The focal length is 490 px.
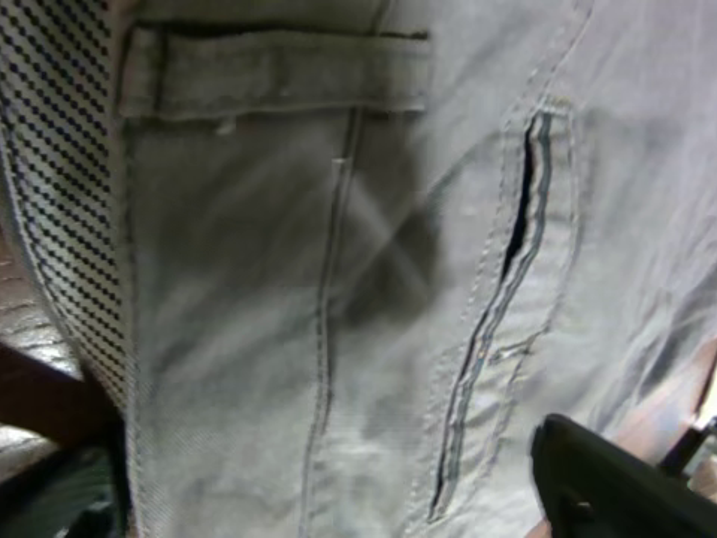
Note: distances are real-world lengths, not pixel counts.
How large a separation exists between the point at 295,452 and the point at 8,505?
59mm

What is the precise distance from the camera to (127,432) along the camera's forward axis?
0.273 ft

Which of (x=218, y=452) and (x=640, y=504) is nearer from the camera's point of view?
(x=640, y=504)

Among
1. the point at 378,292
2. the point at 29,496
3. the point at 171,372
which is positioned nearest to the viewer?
the point at 29,496

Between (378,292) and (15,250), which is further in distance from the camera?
(378,292)

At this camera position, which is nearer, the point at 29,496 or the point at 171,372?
the point at 29,496

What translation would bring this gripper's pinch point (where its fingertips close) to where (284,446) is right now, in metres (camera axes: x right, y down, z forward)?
(-0.011, 0.005, 0.011)

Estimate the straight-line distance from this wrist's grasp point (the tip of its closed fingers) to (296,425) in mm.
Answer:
14

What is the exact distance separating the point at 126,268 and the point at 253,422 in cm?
4.1

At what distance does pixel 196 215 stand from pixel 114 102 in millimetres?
21

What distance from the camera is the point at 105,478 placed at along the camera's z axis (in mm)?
82

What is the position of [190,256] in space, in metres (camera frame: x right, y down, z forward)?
(-0.028, -0.002, 0.081)

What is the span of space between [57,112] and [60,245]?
20 millimetres

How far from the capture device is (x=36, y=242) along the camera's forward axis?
2.80 inches

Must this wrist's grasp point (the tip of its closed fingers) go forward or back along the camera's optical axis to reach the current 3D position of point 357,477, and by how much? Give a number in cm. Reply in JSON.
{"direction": "forward", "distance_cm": 3.7}

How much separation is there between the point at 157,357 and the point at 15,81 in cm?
4.6

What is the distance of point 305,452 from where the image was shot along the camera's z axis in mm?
111

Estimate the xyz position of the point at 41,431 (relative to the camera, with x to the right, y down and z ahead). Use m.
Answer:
(-0.056, 0.028, 0.081)

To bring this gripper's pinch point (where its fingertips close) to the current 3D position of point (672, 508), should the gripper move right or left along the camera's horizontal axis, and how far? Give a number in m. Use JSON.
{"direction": "right", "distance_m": 0.046}

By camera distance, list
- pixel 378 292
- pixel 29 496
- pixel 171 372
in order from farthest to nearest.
pixel 378 292
pixel 171 372
pixel 29 496

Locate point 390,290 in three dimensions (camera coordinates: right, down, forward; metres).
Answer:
(0.007, 0.005, 0.114)

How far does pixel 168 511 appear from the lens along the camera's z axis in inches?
3.66

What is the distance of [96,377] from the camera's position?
0.279ft

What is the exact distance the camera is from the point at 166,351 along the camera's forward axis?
8.2 cm

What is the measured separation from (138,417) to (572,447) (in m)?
0.074

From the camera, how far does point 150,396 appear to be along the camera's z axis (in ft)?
0.273

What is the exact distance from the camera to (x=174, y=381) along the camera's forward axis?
8.4 centimetres
